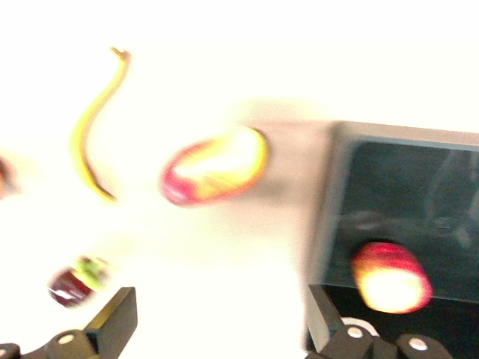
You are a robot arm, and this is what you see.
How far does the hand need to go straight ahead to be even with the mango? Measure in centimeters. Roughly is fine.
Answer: about 13 cm
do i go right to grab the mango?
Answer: no
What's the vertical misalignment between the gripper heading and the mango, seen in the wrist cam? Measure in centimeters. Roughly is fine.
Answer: 7 cm up
